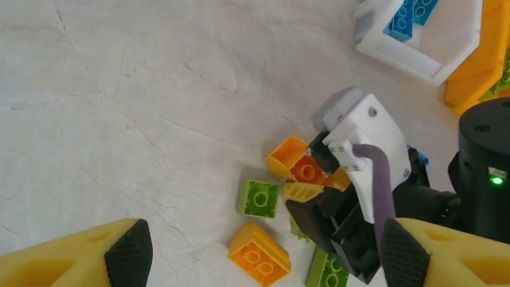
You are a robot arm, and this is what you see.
**If the camera rolled a half turn around its lens axis, which side of the image would the white bin near (404, 53) be on, right or left?**
left

**If a gripper is opened to exactly fit the white bin near (404, 53) and then used on the orange lego near (259, 254), would the opening be too wide or too narrow?**
too wide

**After turning this image 90 degrees to the left, is the white bin near (404, 53) in the bottom or top half?**
top

**If a short strip of tape had to go all the way around its width, which is it more likely to reach around, the orange lego near (259, 254) or the white bin near (404, 53)?**
the orange lego

